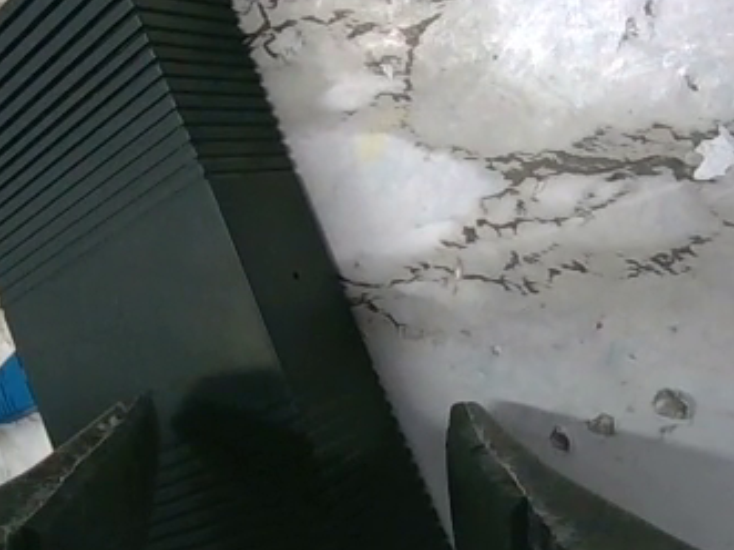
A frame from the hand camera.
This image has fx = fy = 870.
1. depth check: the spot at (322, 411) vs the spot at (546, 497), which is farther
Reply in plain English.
My answer is the spot at (322, 411).
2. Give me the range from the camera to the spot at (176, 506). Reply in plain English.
15.5 centimetres from the camera.
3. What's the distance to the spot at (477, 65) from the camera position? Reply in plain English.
14.4 centimetres or so.
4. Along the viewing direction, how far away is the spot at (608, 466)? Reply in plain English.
Looks like 14.0 centimetres.
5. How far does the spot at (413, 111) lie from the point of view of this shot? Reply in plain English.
The camera is 15.1 centimetres from the spot at (413, 111).
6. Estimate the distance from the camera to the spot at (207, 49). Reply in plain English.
Somewhere near 15.6 centimetres.
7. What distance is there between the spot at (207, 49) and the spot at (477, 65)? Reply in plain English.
I get 4.8 centimetres.
